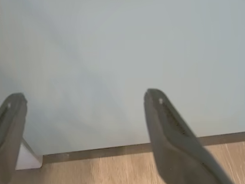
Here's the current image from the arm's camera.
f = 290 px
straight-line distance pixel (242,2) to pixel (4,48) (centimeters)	19.2
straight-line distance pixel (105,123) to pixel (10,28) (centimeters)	17.9
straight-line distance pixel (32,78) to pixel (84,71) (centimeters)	5.0
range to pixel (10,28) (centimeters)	21.2
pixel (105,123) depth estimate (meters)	0.354
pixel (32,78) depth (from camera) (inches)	10.4
